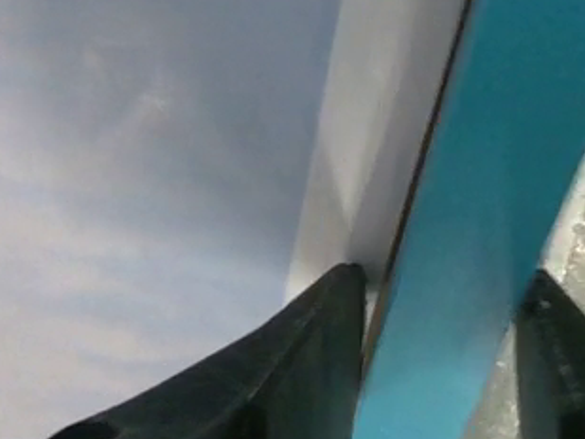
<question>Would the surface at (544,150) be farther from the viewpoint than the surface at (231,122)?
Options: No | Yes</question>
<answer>No</answer>
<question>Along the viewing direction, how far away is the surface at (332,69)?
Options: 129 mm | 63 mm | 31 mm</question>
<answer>129 mm</answer>
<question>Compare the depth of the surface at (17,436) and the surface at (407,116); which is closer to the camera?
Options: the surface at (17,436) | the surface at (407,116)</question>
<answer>the surface at (407,116)</answer>
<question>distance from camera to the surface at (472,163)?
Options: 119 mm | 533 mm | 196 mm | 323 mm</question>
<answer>119 mm</answer>
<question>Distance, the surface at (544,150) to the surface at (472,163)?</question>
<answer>11 mm</answer>
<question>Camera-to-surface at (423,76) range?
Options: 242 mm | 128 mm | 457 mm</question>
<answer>128 mm</answer>
